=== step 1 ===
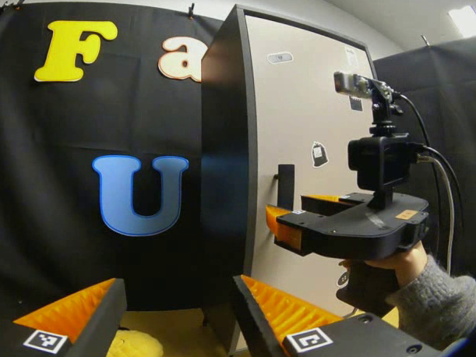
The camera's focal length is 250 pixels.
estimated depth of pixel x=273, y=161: 42.1cm
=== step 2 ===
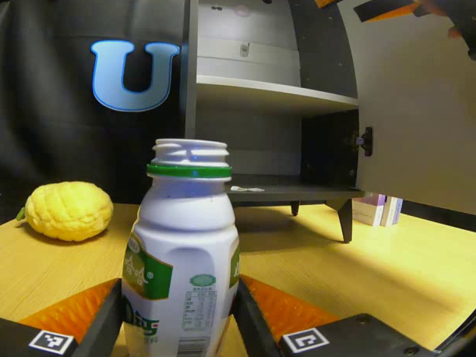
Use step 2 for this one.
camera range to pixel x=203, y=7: 60.1cm
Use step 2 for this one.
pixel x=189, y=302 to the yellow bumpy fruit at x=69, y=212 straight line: 38.8cm
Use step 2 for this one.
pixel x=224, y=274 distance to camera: 10.2cm
